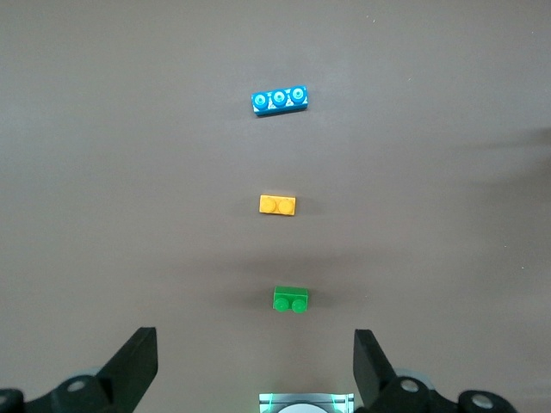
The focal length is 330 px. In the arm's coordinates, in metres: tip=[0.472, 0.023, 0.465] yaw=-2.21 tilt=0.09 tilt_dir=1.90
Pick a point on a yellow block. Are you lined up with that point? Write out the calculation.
Yellow block: at (281, 206)
Going straight down, the gripper lands at: (285, 204)
Error right in the picture ≈ -0.007 m
Error up in the picture ≈ -0.003 m
Picture right, in the arm's axes = (cos(yaw), sin(yaw)) = (cos(-2.21), sin(-2.21)) = (-0.597, -0.803)
Picture up, in the arm's axes = (-sin(yaw), cos(yaw)) = (0.803, -0.597)
Move = error right · picture right + error up · picture up = -0.007 · (-0.597, -0.803) + (-0.003) · (0.803, -0.597) = (0.002, 0.007) m
New position = tip + move = (0.472, 0.023) + (0.002, 0.007) = (0.474, 0.030) m
Length of the move = √(0.002² + 0.007²) = 0.007 m
Lined up (within 0.02 m)? 0.007 < 0.02, so yes
